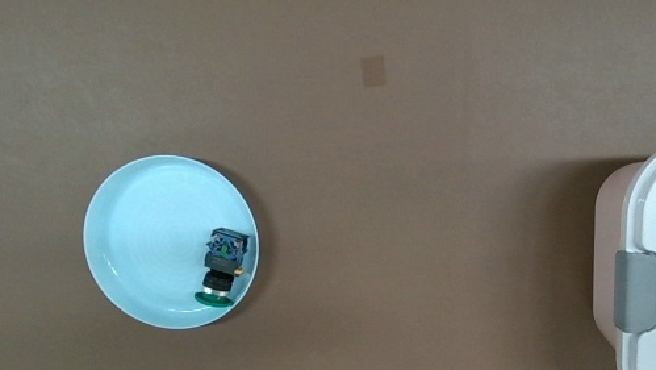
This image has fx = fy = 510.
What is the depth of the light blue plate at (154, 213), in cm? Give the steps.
True span ≈ 18.5 cm
Edge pixels: (170, 156), (170, 328)
Span in the image = 328 - 156 = 172 px
Depth = focal length * true span / span in the image = 510 * 18.5 / 172 = 54.9 cm
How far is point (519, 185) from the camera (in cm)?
53.7
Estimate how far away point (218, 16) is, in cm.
51.6
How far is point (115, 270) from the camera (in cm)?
55.6
